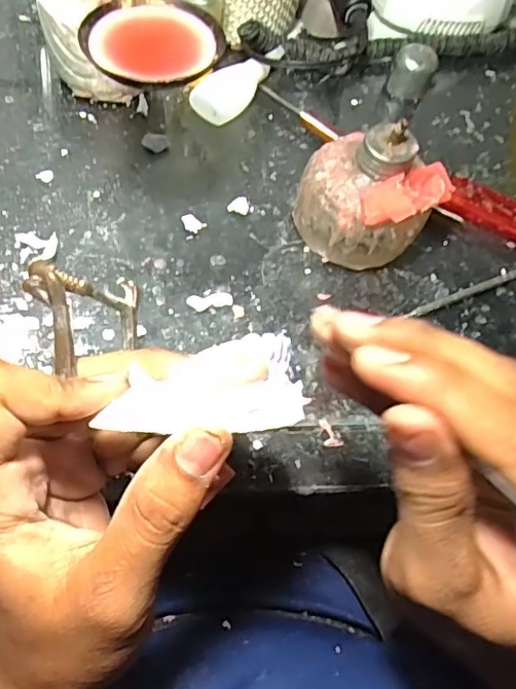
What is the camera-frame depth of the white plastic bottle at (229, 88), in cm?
42.4
